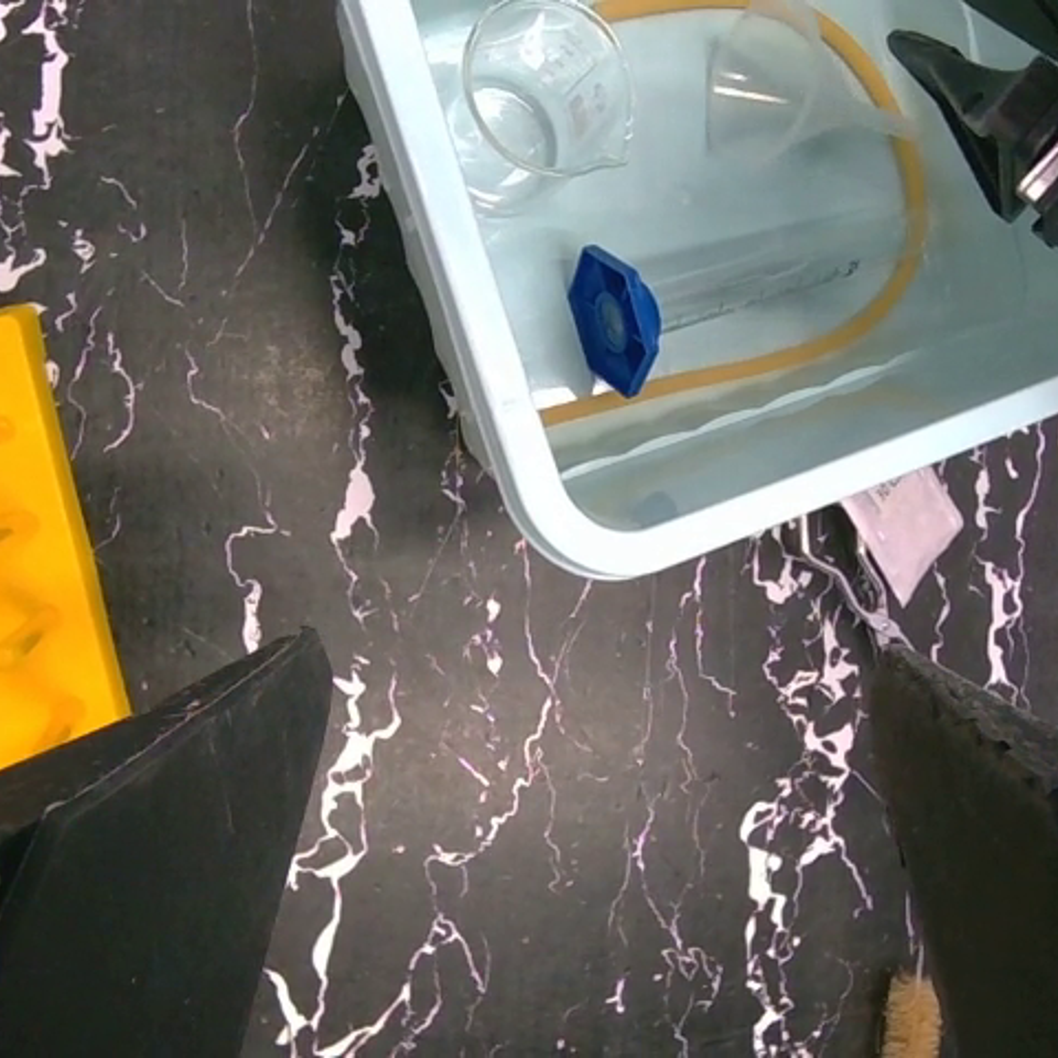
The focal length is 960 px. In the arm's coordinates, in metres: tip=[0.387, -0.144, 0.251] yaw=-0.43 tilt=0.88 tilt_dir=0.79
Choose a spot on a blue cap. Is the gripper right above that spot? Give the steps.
Blue cap: pixel (613, 303)
Where the gripper would land: (367, 544)
Gap right in the picture ≈ 0.085 m
Gap up in the picture ≈ 0.090 m
Picture right, in the arm's axes = (cos(yaw), sin(yaw)) = (cos(-0.43), sin(-0.43)) = (0.909, -0.417)
Picture up, in the arm's axes = (-sin(yaw), cos(yaw)) = (0.417, 0.909)
Move = gap right × picture right + gap up × picture up = 0.085 × (0.909, -0.417) + 0.090 × (0.417, 0.909) = (0.115, 0.046) m
Target = tip + move = (0.387, -0.144) + (0.115, 0.046) = (0.502, -0.098) m
Length of the move = √(0.115² + 0.046²) = 0.124 m
Lined up (within 0.02 m)? 0.124 ≥ 0.02, so no
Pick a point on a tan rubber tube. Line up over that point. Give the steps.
Tan rubber tube: pixel (900, 285)
Where the gripper would land: (367, 544)
Gap right in the picture ≈ 0.237 m
Gap up in the picture ≈ 0.111 m
Picture right, in the arm's axes = (cos(yaw), sin(yaw)) = (cos(-0.43), sin(-0.43)) = (0.909, -0.417)
Picture up, in the arm's axes = (-sin(yaw), cos(yaw)) = (0.417, 0.909)
Move = gap right × picture right + gap up × picture up = 0.237 × (0.909, -0.417) + 0.111 × (0.417, 0.909) = (0.262, 0.002) m
Target = tip + move = (0.387, -0.144) + (0.262, 0.002) = (0.649, -0.142) m
Length of the move = √(0.262² + 0.002²) = 0.262 m
Lined up before moving (within 0.02 m)? 0.262 ≥ 0.02, so no
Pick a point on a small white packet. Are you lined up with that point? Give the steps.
Small white packet: pixel (907, 516)
Where the gripper would land: (367, 544)
Gap right in the picture ≈ 0.243 m
Gap up in the picture ≈ 0.006 m
Picture right, in the arm's axes = (cos(yaw), sin(yaw)) = (cos(-0.43), sin(-0.43)) = (0.909, -0.417)
Picture up, in the arm's axes = (-sin(yaw), cos(yaw)) = (0.417, 0.909)
Move = gap right × picture right + gap up × picture up = 0.243 × (0.909, -0.417) + 0.006 × (0.417, 0.909) = (0.223, -0.096) m
Target = tip + move = (0.387, -0.144) + (0.223, -0.096) = (0.610, -0.240) m
Length of the move = √(0.223² + (-0.096)²) = 0.243 m
Lined up (within 0.02 m)? 0.243 ≥ 0.02, so no
